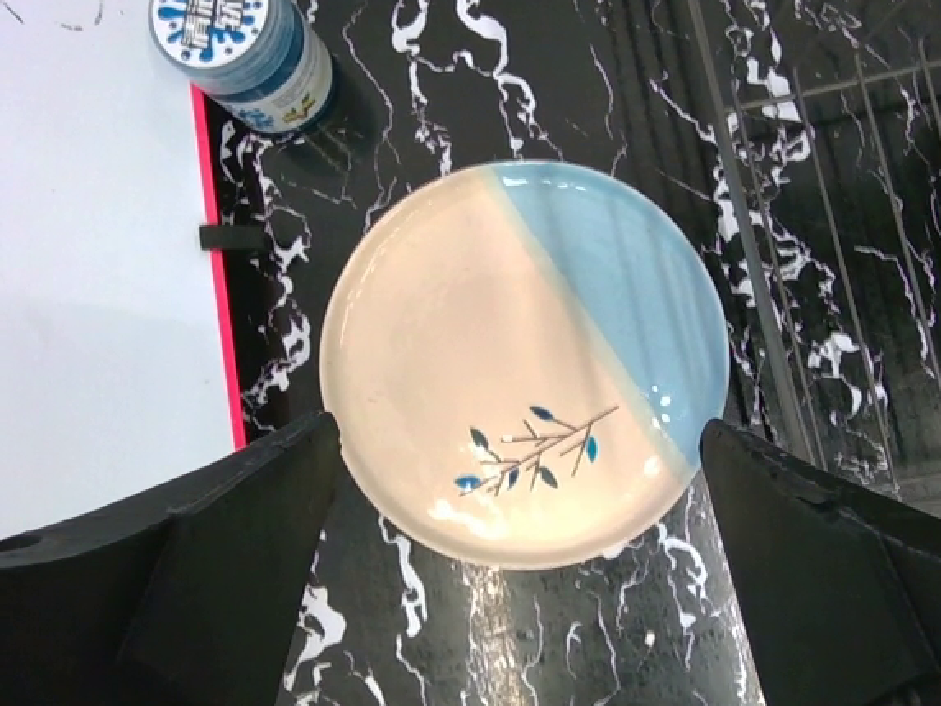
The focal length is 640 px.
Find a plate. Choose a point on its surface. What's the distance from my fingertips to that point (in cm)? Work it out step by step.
Where the fingertips would meet: pixel (519, 435), depth ≈ 14.9 cm
Plate: pixel (527, 353), depth ≈ 33.1 cm
Ahead = object depth - fingertip depth = 33.1 - 14.9 = 18.2 cm
Right of the fingertips ≈ 0.2 cm
Down from the fingertips ≈ -1.9 cm
Total distance = √(ahead² + right² + down²) = √(18.2² + 0.2² + (-1.9)²) = 18.3 cm
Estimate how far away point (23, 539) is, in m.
0.075
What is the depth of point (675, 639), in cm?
32.0
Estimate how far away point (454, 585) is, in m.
0.334
